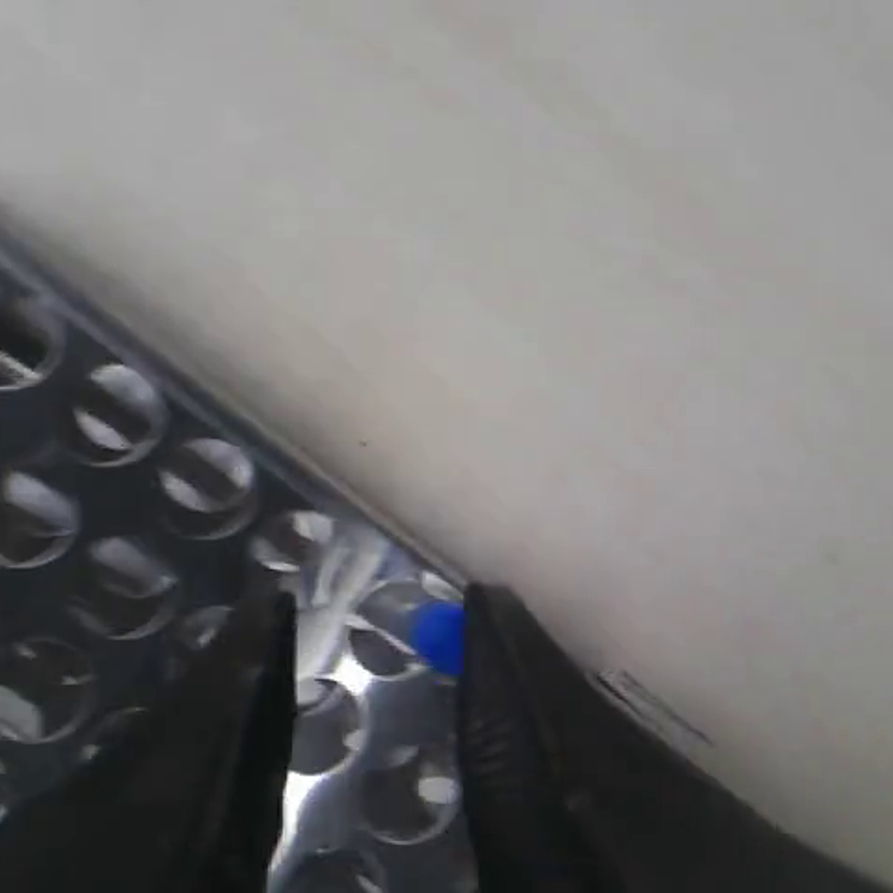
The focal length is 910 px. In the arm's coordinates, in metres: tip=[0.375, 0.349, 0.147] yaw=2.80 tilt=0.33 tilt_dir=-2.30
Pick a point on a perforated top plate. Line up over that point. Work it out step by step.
Perforated top plate: at (175, 425)
Where the gripper would land: (330, 538)
Error right in the image ≈ -0.033 m
Error up in the image ≈ 0.024 m
Image right, in the arm's axes = (cos(yaw), sin(yaw)) = (cos(2.80), sin(2.80)) = (-0.942, 0.335)
Image up, in the arm's axes = (-sin(yaw), cos(yaw)) = (-0.335, -0.942)
Move = error right × image right + error up × image up = -0.033 × (-0.942, 0.335) + 0.024 × (-0.335, -0.942) = (0.023, -0.034) m
Target = tip + move = (0.375, 0.349) + (0.023, -0.034) = (0.398, 0.315) m
Length of the move = √(0.023² + (-0.034)²) = 0.041 m
Lined up to begin with (within 0.02 m)? 0.041 ≥ 0.02, so no
